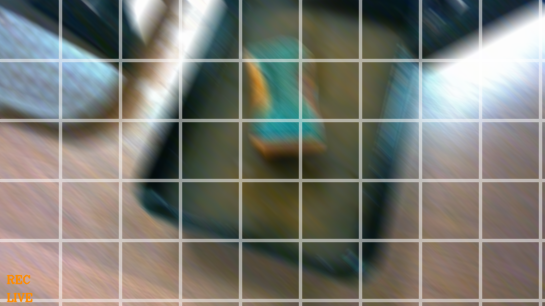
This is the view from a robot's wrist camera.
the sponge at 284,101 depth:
23.7 centimeters
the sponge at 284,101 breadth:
4.9 centimeters
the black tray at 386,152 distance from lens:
24.7 centimeters
